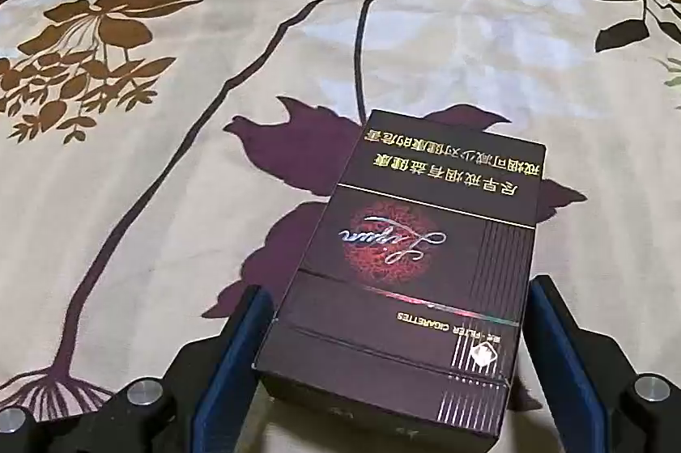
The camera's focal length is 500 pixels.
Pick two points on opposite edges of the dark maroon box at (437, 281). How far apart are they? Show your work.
Actual size ≈ 5.2 cm
Endpoints: (307, 249), (523, 303)
Size in the image = √((523 − 307)² + (303 − 249)²) = 223 px
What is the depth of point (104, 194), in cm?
16.2
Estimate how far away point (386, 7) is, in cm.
25.2
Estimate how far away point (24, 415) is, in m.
0.060
